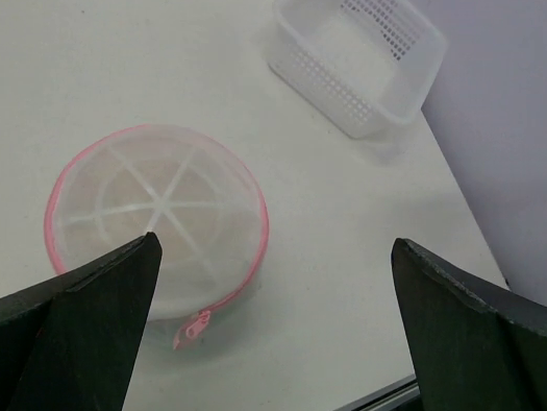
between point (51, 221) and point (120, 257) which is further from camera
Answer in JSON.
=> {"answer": "point (51, 221)"}
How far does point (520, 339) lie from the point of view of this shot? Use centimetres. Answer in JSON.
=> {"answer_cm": 6.6}
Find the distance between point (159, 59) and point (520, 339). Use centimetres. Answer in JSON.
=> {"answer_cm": 57.6}
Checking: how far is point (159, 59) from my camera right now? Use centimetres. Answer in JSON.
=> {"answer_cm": 56.0}
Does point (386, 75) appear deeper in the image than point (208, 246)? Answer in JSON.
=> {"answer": true}
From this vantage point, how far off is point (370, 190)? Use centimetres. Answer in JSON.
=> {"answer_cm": 63.7}
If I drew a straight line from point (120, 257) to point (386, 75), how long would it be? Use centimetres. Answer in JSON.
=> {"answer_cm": 78.7}
